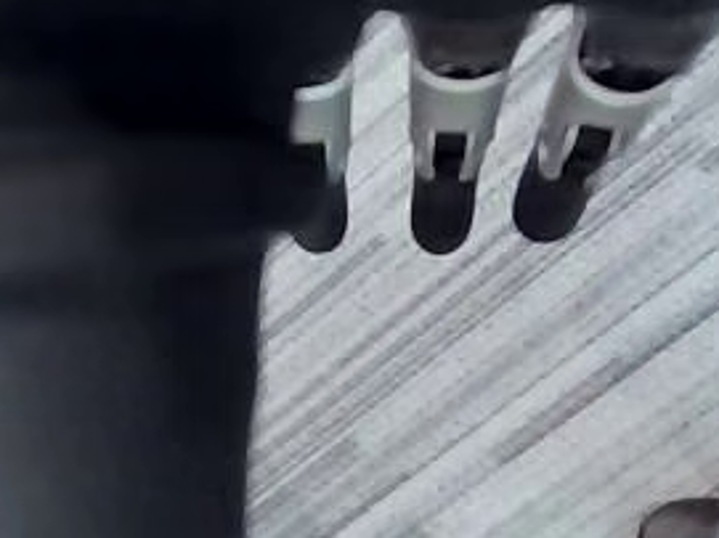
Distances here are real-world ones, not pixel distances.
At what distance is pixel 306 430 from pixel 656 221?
0.319m

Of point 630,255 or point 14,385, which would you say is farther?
point 630,255

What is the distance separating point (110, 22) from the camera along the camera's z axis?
43mm

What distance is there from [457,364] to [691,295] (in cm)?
17.6

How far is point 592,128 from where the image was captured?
0.516ft

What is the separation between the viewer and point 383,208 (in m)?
0.721

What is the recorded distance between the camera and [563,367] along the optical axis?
61.8 centimetres

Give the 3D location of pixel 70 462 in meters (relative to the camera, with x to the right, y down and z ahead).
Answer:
(-0.016, 0.011, 0.043)

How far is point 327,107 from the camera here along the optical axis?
15.9 cm

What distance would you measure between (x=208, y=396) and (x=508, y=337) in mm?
607

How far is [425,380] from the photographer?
651mm

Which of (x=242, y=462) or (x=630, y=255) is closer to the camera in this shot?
(x=242, y=462)

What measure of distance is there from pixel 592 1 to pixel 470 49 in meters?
0.020

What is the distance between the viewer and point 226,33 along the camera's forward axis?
5.2 cm

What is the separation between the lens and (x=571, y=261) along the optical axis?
645 millimetres

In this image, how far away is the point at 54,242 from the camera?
0.042m

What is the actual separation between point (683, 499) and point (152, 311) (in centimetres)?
58.6

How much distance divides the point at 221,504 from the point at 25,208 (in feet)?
0.073

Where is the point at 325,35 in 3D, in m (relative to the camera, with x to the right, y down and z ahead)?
(-0.003, -0.018, 0.067)

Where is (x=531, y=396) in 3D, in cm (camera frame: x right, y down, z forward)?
(13.2, 9.8, 61.8)
